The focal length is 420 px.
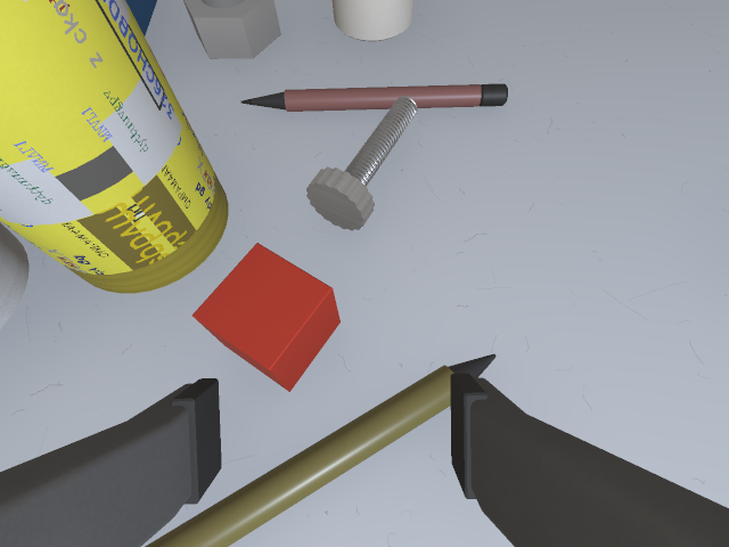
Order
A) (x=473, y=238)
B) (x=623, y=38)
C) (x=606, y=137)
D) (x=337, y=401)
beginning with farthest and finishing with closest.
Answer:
1. (x=623, y=38)
2. (x=606, y=137)
3. (x=473, y=238)
4. (x=337, y=401)

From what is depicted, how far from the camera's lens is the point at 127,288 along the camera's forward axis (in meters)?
0.14

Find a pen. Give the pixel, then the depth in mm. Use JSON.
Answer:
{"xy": [320, 462], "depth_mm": 112}

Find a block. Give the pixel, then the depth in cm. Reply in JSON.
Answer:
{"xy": [271, 315], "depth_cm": 11.3}

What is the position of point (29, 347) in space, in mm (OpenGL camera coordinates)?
(-113, -25, -141)

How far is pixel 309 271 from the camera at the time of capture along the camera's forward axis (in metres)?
0.15

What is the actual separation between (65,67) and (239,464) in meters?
0.11

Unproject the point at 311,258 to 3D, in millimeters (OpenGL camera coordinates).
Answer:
(-19, 6, -153)

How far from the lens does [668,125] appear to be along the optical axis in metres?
0.18

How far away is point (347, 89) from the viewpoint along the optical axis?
18.0 cm

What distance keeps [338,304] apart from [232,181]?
7.1 centimetres

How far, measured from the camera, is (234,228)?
0.525ft

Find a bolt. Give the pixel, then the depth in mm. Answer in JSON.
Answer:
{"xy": [346, 190], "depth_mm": 138}

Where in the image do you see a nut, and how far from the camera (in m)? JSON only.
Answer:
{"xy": [234, 26], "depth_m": 0.191}

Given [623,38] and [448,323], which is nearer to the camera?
[448,323]

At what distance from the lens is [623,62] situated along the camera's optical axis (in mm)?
196

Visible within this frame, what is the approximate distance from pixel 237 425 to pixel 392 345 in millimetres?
54

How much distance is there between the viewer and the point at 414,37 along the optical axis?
0.687 ft

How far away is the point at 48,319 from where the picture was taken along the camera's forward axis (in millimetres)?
145

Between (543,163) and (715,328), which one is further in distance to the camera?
(543,163)

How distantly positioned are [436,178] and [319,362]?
0.285ft
